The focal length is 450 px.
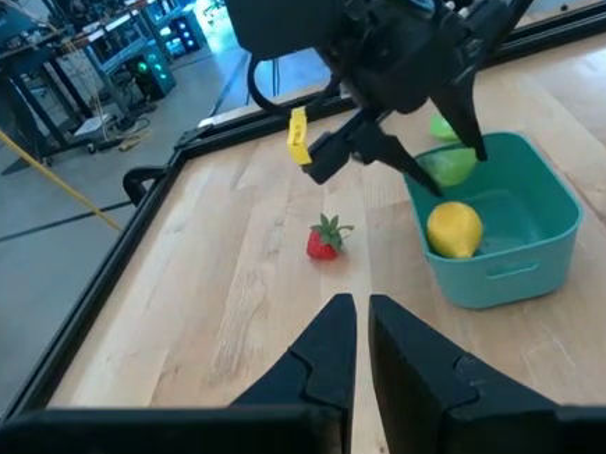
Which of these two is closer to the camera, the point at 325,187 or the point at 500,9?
the point at 500,9

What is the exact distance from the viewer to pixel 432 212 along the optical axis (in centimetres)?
36.2

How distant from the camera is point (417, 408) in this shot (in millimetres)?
69

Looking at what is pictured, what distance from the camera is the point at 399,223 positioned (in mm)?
429

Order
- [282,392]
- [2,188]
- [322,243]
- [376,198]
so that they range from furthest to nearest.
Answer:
[2,188]
[376,198]
[322,243]
[282,392]

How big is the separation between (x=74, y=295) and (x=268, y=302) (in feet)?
6.793

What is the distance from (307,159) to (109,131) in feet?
13.045

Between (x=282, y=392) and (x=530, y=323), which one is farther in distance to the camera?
(x=530, y=323)

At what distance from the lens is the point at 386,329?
0.085 metres

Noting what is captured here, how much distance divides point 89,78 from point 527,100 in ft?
13.440

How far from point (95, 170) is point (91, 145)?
1.470ft

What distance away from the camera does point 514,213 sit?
378mm

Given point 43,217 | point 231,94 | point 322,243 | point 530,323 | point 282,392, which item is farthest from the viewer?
point 231,94

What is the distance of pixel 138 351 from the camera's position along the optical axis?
41.6cm

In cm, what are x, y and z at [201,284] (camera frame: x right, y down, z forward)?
(-10.4, 6.0, 46.7)

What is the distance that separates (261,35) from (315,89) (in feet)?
1.787

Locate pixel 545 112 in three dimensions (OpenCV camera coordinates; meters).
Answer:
(0.270, -0.128, 0.493)

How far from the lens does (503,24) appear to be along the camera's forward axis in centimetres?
30.8

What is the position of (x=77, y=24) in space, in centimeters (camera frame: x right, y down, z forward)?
(-186.1, -167.2, 383.1)

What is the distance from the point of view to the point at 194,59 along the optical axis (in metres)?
5.367

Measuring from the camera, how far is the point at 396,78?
0.272m

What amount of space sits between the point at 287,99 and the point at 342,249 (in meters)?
0.427

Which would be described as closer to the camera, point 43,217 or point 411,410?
point 411,410
